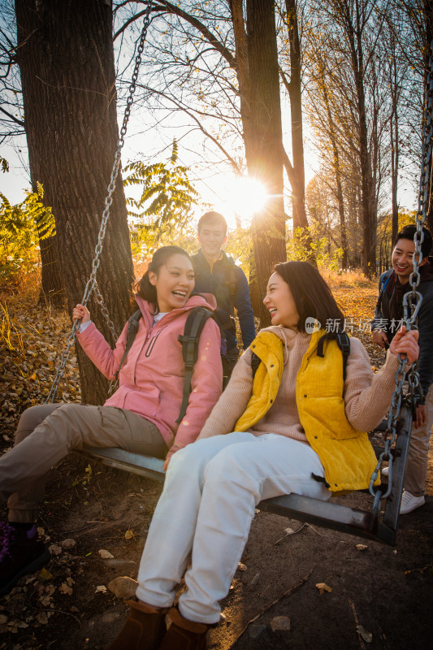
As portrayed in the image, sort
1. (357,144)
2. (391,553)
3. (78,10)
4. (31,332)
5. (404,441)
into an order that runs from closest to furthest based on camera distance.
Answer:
(404,441), (391,553), (78,10), (31,332), (357,144)

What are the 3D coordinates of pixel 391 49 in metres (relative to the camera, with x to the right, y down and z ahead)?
(4.79, -7.53, 10.76)

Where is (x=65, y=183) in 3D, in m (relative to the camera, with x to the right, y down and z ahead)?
(-1.26, -1.18, 3.29)

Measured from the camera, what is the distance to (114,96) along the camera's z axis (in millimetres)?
3387

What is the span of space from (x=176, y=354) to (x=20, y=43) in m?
2.88

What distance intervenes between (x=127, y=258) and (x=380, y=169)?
20.8m

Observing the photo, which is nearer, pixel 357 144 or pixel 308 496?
pixel 308 496

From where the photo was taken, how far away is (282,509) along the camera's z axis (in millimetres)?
1721

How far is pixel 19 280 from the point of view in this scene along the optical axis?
7168 mm

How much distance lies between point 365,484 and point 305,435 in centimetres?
36

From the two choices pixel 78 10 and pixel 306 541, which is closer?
pixel 306 541

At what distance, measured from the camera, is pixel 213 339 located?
258cm

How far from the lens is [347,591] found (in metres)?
2.20

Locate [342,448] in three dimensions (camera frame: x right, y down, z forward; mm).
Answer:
(636, 622, 1989)

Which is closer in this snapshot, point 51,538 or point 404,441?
point 404,441

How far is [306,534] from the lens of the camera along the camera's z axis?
9.10 ft

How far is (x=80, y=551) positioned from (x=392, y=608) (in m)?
1.83

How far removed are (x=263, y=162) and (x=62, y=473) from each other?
5.27 m

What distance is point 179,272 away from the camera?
282 cm

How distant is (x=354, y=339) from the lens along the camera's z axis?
2256 mm

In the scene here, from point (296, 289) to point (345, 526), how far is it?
128cm

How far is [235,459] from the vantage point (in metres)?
1.72

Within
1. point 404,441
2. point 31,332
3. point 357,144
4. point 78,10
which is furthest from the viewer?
point 357,144
